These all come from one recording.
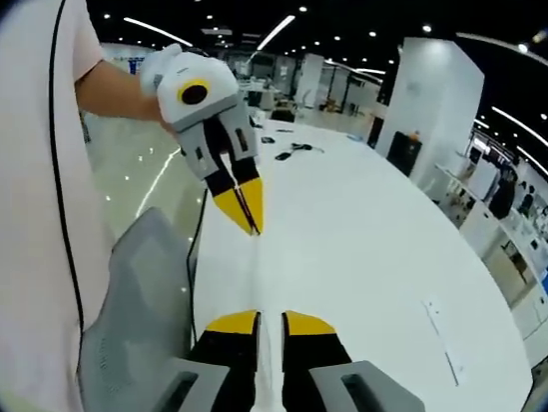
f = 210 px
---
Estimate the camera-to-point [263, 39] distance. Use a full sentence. Looking through the camera, point [263, 39] is about 471 cm away.
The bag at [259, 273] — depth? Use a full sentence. Looking through the camera, the bag at [259, 273] is about 45 cm away.
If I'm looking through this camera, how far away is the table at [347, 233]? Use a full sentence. From the viewpoint of this photo, the table at [347, 233] is 62 cm away.
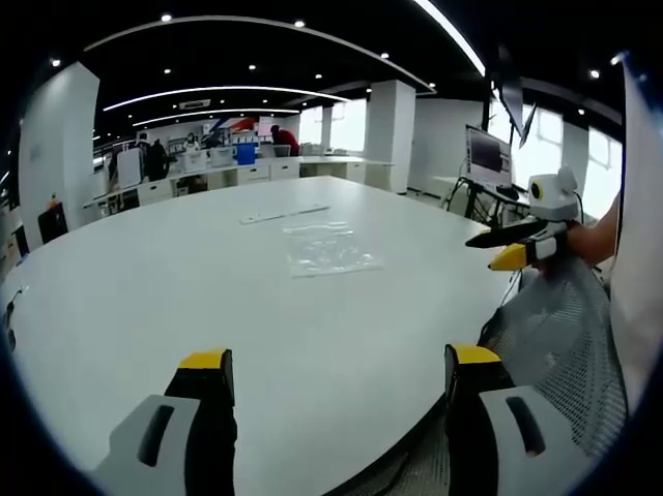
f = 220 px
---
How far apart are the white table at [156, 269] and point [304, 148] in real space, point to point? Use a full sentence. The distance separating the white table at [156, 269] and point [304, 148] is roughly 453 cm.
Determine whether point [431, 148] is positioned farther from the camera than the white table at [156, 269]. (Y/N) Y
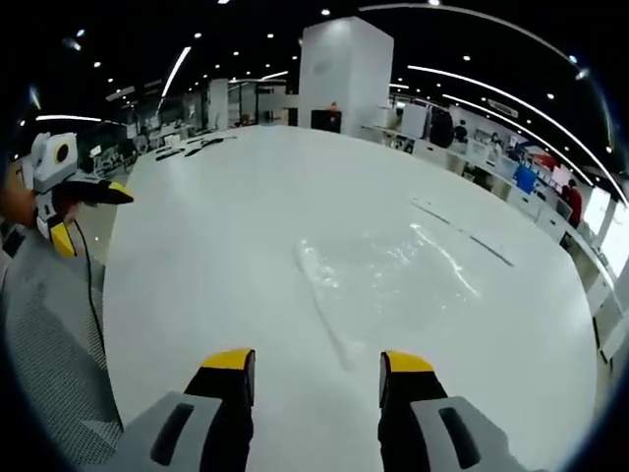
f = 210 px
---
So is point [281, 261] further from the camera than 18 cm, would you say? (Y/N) Y
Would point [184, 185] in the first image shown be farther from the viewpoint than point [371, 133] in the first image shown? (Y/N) N
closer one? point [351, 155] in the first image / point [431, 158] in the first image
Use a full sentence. Of point [351, 155] in the first image and point [431, 158] in the first image, the camera is closer to point [351, 155] in the first image.
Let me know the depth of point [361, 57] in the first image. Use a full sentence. Point [361, 57] in the first image lies at roughly 452 cm from the camera.
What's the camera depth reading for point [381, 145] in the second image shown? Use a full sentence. Looking through the camera, point [381, 145] in the second image shown is about 415 cm away.
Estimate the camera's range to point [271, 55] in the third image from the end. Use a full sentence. Point [271, 55] in the third image from the end is at a depth of 519 cm.
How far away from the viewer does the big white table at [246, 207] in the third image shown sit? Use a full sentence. The estimated depth of the big white table at [246, 207] in the third image shown from the camera is 35 cm.
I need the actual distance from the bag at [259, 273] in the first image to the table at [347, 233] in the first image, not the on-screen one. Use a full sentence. A string stretched from the bag at [259, 273] in the first image to the table at [347, 233] in the first image would measure 32 cm.
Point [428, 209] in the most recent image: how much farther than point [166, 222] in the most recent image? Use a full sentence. From the camera, point [428, 209] in the most recent image is more distant than point [166, 222] in the most recent image by 9 cm.
